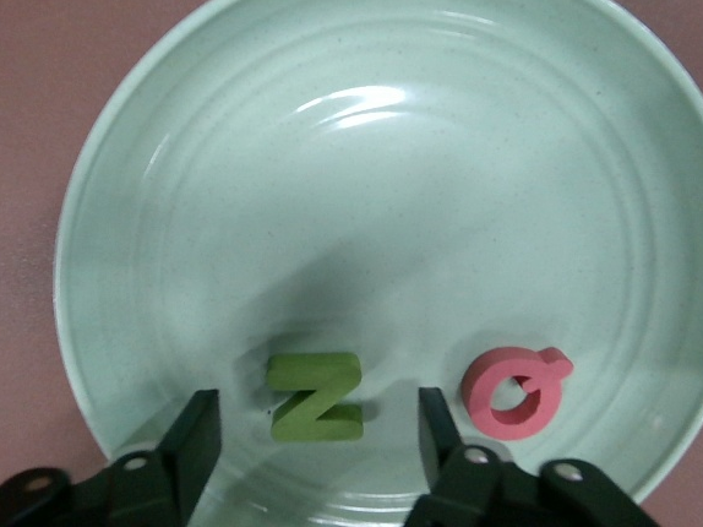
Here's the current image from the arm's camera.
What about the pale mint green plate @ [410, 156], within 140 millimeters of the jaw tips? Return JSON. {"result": true}
